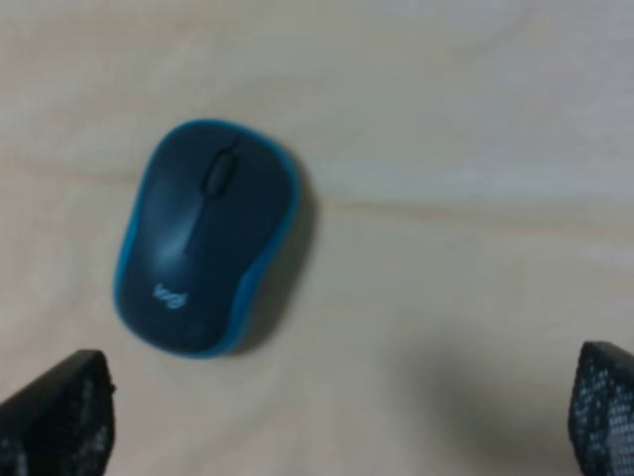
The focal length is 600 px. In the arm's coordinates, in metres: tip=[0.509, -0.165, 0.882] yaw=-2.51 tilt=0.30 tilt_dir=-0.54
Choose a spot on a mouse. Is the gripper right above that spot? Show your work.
Mouse: pixel (214, 212)
Going straight down, the gripper lands at: (351, 271)
Error right in the picture ≈ -0.049 m
Error up in the picture ≈ 0.027 m
Picture right, in the arm's axes = (cos(yaw), sin(yaw)) = (cos(-2.51), sin(-2.51)) = (-0.807, -0.590)
Picture up, in the arm's axes = (-sin(yaw), cos(yaw)) = (0.590, -0.807)
Move = error right × picture right + error up × picture up = -0.049 × (-0.807, -0.590) + 0.027 × (0.590, -0.807) = (0.055, 0.007) m
Goal = tip + move = (0.509, -0.165) + (0.055, 0.007) = (0.564, -0.158) m
Length of the move = √(0.055² + 0.007²) = 0.055 m
Lined up (within 0.02 m)? 0.055 ≥ 0.02, so no
